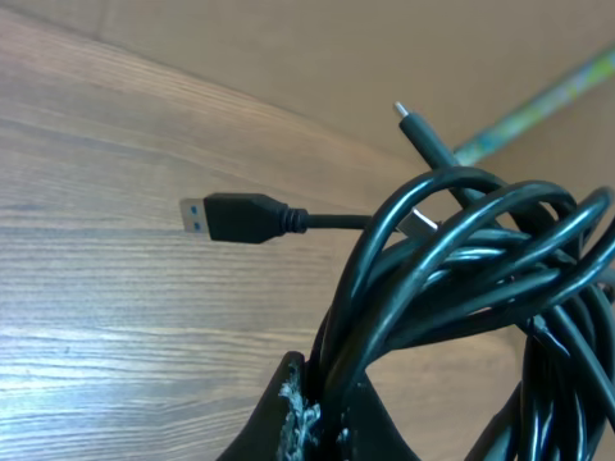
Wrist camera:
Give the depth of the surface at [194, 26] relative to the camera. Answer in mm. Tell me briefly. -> The surface at [194, 26] has a depth from the camera of 550 mm.
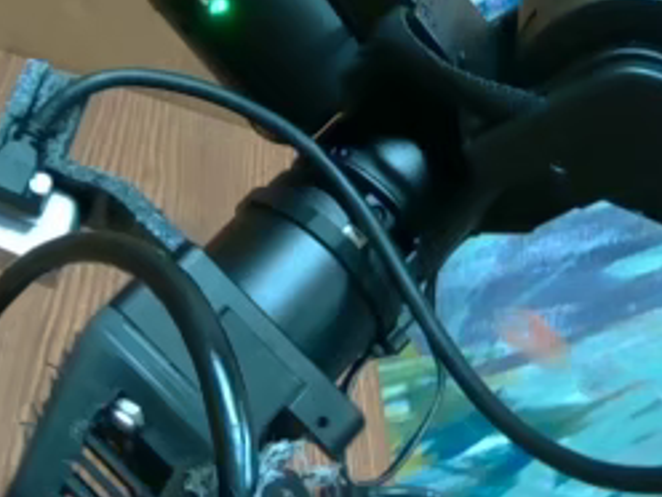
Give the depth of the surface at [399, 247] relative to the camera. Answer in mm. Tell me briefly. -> The surface at [399, 247] has a depth from the camera of 253 mm.
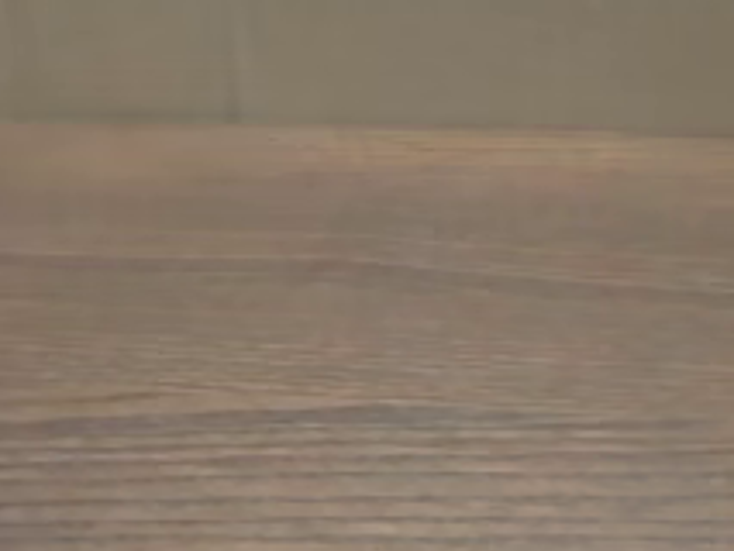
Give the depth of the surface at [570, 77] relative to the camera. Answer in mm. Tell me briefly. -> The surface at [570, 77] has a depth from the camera of 602 mm.
